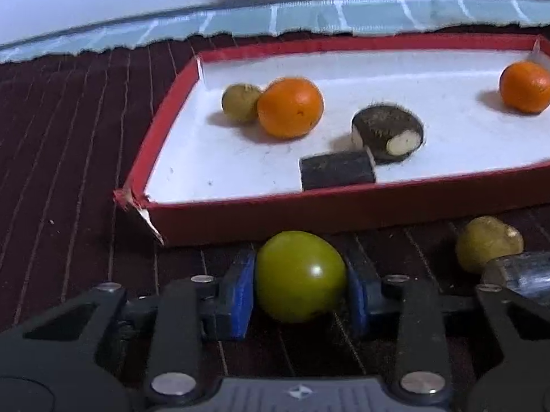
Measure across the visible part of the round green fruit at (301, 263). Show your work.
Real span ~ 3.1 cm
Endpoints: (301, 231), (301, 322)
Span in the image = 322 - 231 = 91 px
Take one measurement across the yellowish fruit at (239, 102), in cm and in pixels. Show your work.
Real span ~ 2.9 cm
Endpoints: (235, 124), (243, 83)
Span in the image = sqrt((243 - 235)**2 + (124 - 83)**2) = 42 px
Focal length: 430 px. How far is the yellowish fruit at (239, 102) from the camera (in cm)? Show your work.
Depth = focal length * real span / span in the image = 430 * 2.9 / 42 = 29.7 cm
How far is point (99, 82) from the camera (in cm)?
39.8
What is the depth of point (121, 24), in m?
0.621
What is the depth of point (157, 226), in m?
0.189
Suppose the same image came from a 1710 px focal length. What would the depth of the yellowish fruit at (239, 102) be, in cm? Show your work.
Depth = focal length * real span / span in the image = 1710 * 2.9 / 42 = 118.1 cm
